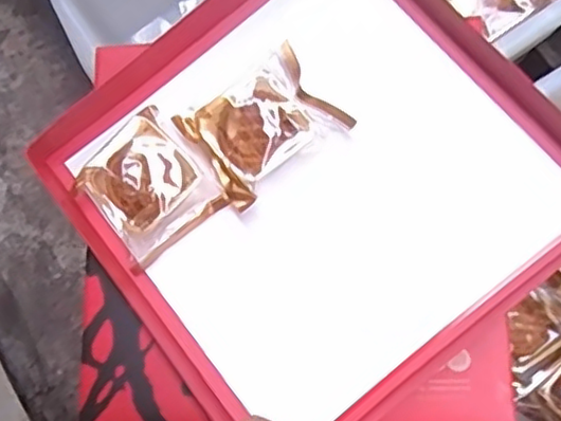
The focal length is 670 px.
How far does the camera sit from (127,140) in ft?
1.89

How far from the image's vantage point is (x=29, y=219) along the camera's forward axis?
50.37 inches

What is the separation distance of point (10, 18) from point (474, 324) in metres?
1.24

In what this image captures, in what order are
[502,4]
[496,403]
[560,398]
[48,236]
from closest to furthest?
[496,403] → [560,398] → [502,4] → [48,236]

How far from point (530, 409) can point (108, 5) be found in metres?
0.64

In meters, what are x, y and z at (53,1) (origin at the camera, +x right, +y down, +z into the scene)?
(-0.243, -0.224, 0.726)

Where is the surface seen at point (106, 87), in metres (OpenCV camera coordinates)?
(-0.153, -0.108, 0.594)

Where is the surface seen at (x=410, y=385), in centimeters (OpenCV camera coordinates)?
(10.1, 13.6, 52.0)

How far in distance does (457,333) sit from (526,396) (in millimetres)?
196

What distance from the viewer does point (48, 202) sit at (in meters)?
1.29

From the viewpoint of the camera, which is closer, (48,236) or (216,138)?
(216,138)

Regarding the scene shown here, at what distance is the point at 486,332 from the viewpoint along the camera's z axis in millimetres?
524

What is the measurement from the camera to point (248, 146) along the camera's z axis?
1.833 feet

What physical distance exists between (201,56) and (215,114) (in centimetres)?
8.1

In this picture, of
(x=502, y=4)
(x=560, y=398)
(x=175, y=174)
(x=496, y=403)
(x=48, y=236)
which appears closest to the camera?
(x=496, y=403)

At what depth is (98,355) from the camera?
1.849ft

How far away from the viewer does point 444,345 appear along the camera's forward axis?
1.713 feet

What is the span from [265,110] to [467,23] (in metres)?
0.20

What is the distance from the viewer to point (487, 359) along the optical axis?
1.706 ft

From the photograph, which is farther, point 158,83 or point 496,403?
point 158,83

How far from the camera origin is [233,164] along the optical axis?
0.56 metres

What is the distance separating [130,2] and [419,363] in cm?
55.1

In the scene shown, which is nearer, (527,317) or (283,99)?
(283,99)
